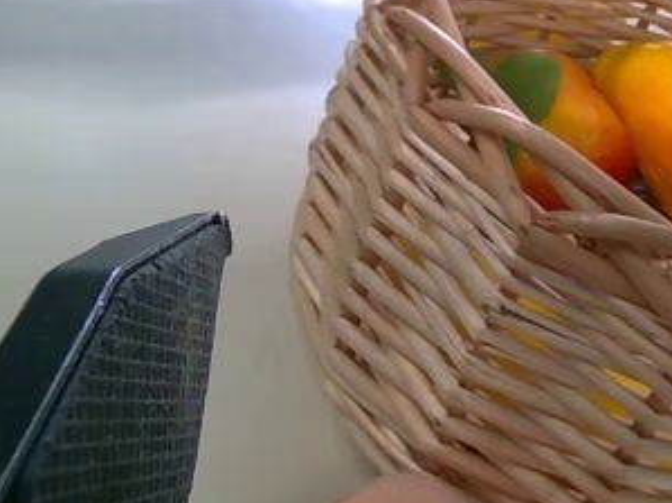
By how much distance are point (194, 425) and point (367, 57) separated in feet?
0.398

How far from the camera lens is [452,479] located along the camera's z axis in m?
0.196

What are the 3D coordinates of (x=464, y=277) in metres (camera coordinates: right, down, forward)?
(0.025, 0.005, 0.171)

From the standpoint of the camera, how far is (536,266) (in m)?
0.156

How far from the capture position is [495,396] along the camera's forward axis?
17.9cm

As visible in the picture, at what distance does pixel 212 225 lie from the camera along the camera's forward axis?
99mm

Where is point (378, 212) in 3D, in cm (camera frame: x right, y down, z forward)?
(0.9, -0.8, 18.8)

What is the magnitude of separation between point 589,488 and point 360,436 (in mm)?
63

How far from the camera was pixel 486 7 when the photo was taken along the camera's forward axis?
10.60 inches

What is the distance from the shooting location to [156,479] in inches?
3.21

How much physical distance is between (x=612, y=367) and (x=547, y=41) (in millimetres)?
166

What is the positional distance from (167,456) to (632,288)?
9.0cm

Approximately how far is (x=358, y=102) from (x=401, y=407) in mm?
70

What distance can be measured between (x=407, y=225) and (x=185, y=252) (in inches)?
3.84

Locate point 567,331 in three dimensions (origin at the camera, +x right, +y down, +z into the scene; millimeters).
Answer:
(42, 15, 159)

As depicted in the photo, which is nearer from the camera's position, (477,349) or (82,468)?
(82,468)

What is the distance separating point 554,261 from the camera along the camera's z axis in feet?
0.502

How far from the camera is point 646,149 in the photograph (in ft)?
0.897

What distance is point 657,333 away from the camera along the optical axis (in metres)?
0.147
